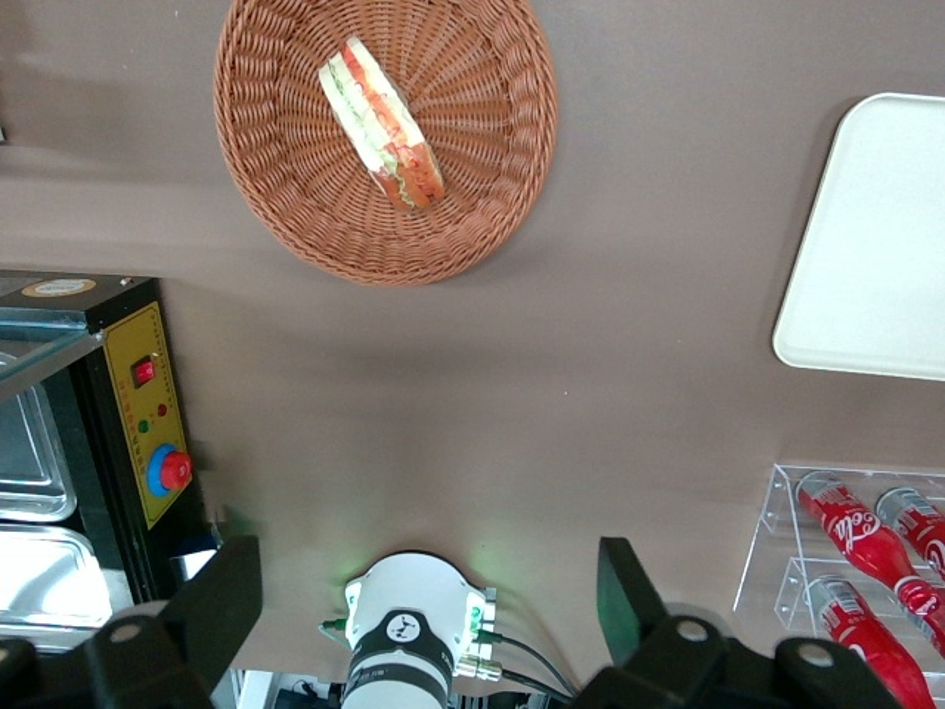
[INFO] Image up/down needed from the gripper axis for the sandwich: up
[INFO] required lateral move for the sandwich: left
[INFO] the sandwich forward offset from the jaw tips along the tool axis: 315 mm
